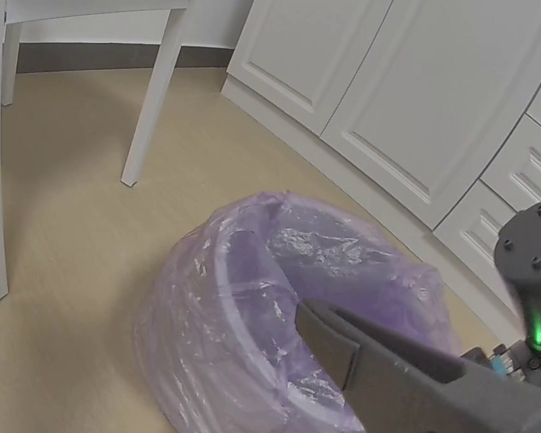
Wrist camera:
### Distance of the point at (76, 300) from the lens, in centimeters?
Approximately 38.7 centimeters.

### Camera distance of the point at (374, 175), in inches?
Approximately 36.4 inches.

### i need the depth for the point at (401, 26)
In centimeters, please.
Approximately 75.5 centimeters.

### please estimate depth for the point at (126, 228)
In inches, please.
Approximately 20.3 inches.

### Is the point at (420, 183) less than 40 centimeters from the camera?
No.

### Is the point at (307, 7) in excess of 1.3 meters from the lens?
No.

